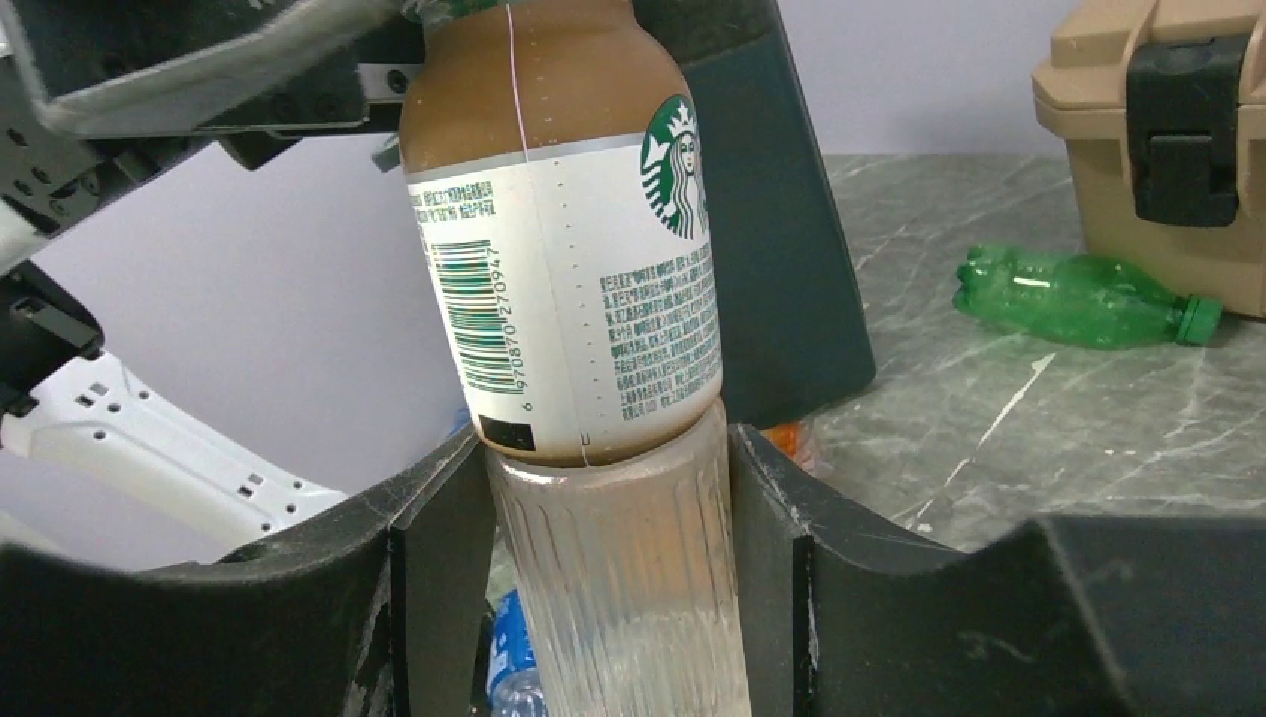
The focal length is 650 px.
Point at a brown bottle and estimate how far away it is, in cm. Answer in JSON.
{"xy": [551, 156], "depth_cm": 9.7}
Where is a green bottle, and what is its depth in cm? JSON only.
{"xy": [1083, 299], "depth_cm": 45.0}
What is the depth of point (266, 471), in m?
0.436
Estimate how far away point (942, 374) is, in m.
0.513
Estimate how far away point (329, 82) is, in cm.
13.9
